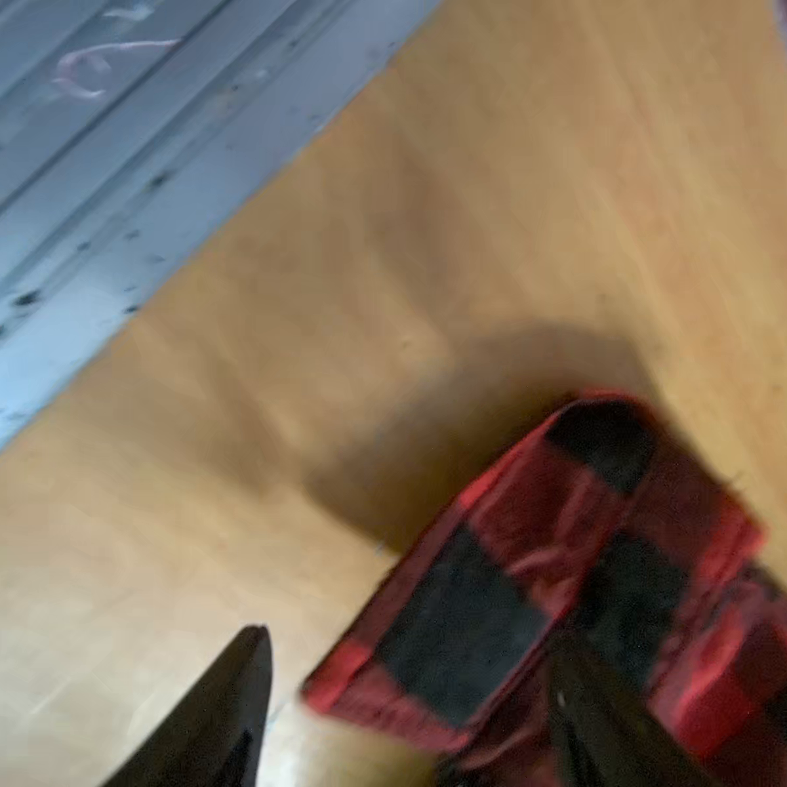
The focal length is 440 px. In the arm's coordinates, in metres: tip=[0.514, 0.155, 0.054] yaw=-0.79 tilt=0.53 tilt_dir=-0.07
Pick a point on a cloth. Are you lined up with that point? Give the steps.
Cloth: pixel (597, 536)
Where the gripper would land: (335, 561)
Gap right in the picture ≈ 0.084 m
Gap up in the picture ≈ 0.000 m
Picture right, in the arm's axes = (cos(yaw), sin(yaw)) = (cos(-0.79), sin(-0.79)) = (0.704, -0.710)
Picture up, in the arm's axes = (-sin(yaw), cos(yaw)) = (0.710, 0.704)
Move = gap right × picture right + gap up × picture up = 0.084 × (0.704, -0.710) + 0.000 × (0.710, 0.704) = (0.059, -0.060) m
New position = tip + move = (0.514, 0.155) + (0.059, -0.060) = (0.573, 0.095) m
Distance to move = √(0.059² + (-0.060)²) = 0.084 m
Lined up (within 0.02 m)? 0.084 ≥ 0.02, so no
